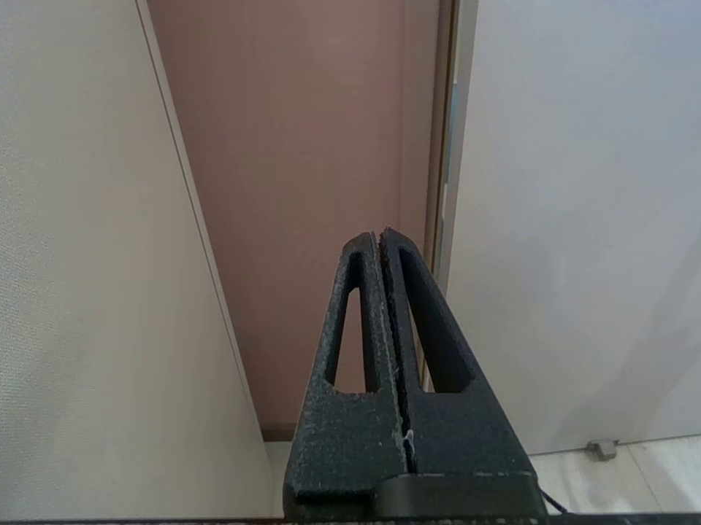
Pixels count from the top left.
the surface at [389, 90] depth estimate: 25 in
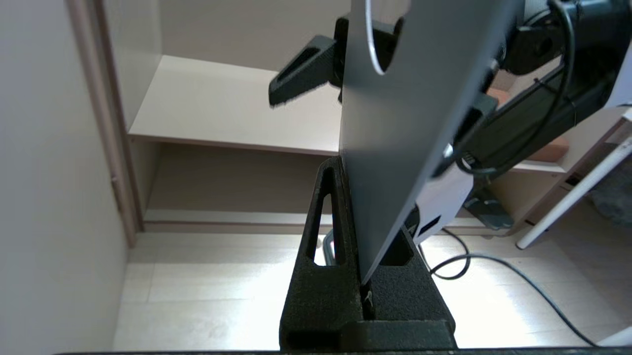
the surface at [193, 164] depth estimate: 46 in
